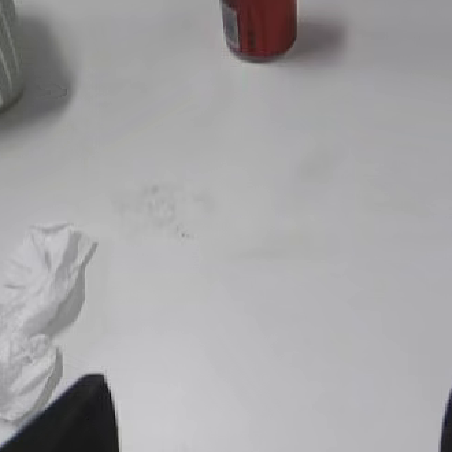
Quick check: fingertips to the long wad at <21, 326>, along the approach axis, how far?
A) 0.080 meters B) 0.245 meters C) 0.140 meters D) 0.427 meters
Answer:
B)
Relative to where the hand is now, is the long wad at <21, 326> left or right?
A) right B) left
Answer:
B)
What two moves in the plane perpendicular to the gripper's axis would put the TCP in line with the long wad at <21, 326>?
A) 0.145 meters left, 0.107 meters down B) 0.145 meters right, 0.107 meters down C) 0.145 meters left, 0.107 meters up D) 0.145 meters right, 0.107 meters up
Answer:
A)
